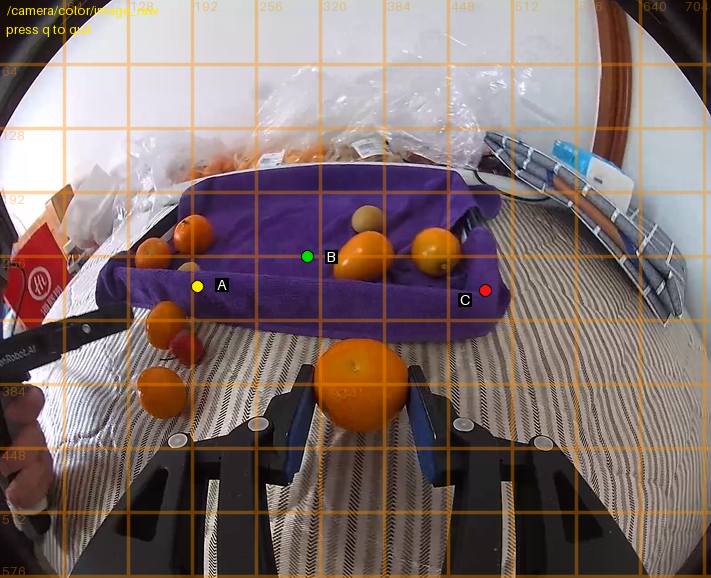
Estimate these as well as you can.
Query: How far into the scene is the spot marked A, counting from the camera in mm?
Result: 162mm
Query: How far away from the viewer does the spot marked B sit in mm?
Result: 217mm
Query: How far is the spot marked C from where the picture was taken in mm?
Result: 142mm
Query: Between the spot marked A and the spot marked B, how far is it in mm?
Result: 91mm
